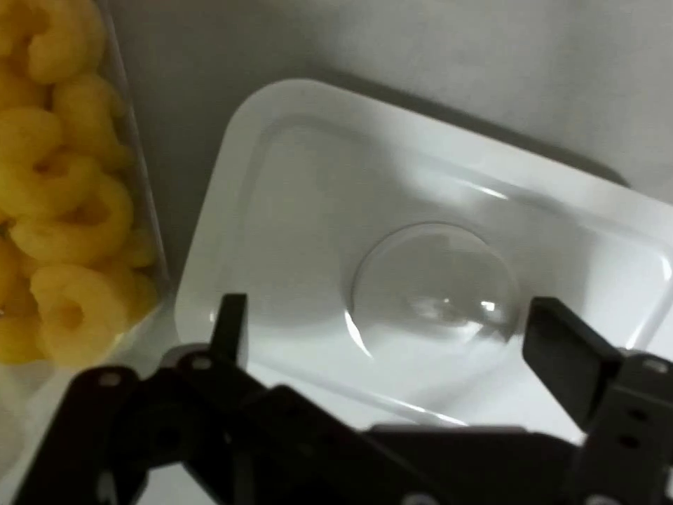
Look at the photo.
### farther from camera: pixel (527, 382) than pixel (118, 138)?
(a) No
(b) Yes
b

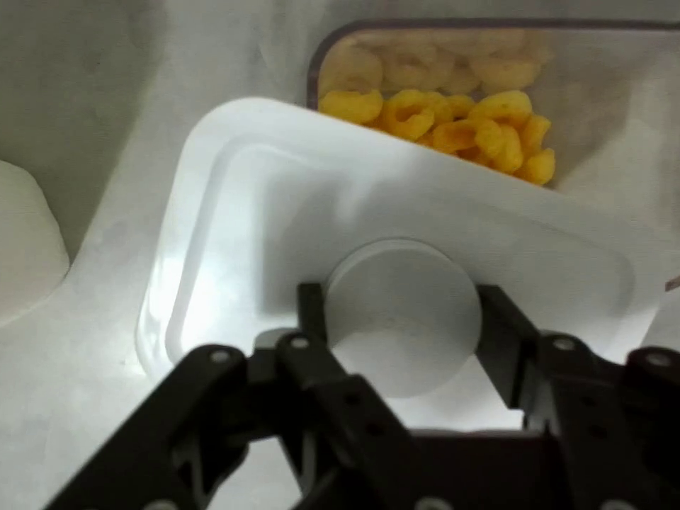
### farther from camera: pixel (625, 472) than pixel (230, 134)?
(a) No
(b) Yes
a

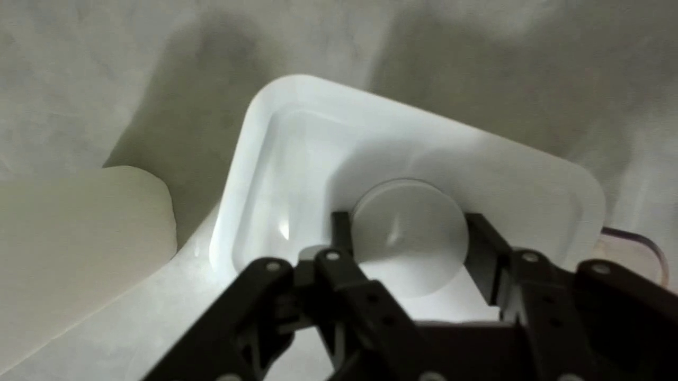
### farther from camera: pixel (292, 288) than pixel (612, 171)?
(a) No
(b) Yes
a

